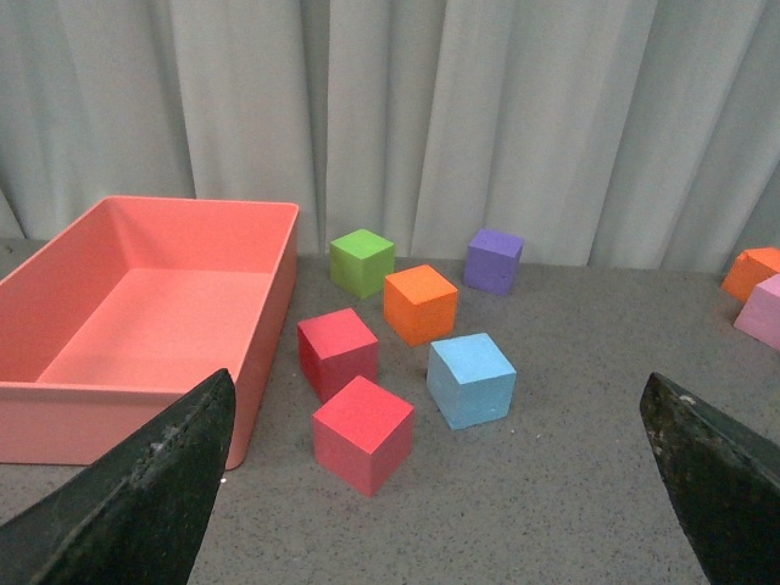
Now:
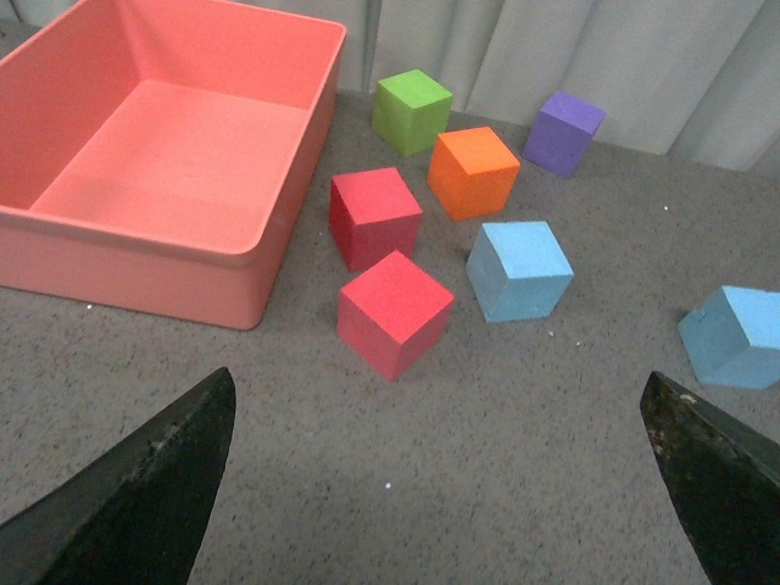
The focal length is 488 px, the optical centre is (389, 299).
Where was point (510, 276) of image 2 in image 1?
[460, 382]
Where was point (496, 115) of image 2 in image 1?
[436, 255]
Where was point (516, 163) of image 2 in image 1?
[454, 290]
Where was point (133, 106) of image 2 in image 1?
[121, 291]
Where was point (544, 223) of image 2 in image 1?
[484, 334]
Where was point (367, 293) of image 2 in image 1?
[336, 414]
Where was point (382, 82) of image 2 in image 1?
[333, 242]
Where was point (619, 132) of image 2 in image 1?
[542, 253]
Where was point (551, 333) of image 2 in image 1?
[512, 430]
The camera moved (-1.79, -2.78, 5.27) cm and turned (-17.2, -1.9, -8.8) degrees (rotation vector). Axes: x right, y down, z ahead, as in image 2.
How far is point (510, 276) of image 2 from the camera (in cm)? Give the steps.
In image 1: (460, 382)
Lens distortion: small
Without the rotation = (460, 382) rotated by (17.2, 1.9, 8.8) degrees = (474, 246)
Shift in x = 474 − 510 = -36 px
Pixels from centre = 474 − 389 = 85 px
Depth = (focal length × move right − pixels from centre × move ahead) / shift = (488 × (-1.79) − 85 × 5.27) / (-36) = (-873.52 − 447.95) / (-36) = -1321.47 / (-36) = 36.7 cm
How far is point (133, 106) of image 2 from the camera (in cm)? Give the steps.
In image 1: (121, 291)
Lens distortion: small
Without the rotation = (121, 291) rotated by (17.2, 1.9, 8.8) degrees = (141, 98)
Shift in x = 141 − 133 = 8 px, too small to triangulate
Depth by eye ≈ 52.8 cm
